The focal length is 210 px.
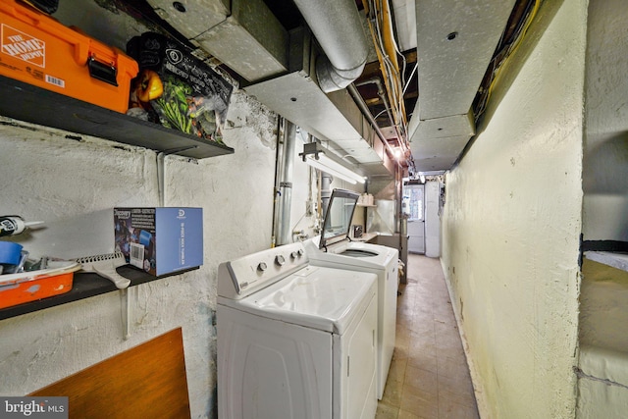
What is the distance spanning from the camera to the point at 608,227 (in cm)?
61

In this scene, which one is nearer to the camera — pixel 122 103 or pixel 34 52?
pixel 34 52

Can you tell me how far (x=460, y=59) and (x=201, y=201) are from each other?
5.35 ft

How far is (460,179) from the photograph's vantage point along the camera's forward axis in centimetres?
309

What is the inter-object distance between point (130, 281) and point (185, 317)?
0.56m

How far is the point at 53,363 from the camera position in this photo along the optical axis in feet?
2.69

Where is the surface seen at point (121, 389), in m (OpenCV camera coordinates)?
(-0.87, 0.81, 0.97)

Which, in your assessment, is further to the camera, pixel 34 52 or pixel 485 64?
pixel 485 64

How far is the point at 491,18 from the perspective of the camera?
84 cm

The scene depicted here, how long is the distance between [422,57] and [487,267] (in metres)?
1.54

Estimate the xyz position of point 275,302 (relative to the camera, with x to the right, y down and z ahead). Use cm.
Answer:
(-20, 49, 113)

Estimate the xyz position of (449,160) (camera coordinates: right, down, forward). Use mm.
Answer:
(2109, -761, 3334)

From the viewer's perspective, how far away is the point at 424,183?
691cm

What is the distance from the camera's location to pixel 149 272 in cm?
89

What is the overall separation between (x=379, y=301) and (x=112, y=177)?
181 centimetres

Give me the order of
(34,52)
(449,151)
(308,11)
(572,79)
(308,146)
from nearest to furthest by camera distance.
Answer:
(34,52) → (572,79) → (308,11) → (308,146) → (449,151)

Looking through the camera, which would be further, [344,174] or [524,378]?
[344,174]

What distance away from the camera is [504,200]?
1289 millimetres

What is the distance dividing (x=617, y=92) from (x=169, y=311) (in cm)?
193

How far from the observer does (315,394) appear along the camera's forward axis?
0.95 metres

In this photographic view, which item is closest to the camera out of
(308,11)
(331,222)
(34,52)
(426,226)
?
(34,52)

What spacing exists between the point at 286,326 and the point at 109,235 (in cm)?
90

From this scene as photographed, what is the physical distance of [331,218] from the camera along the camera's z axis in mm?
2256
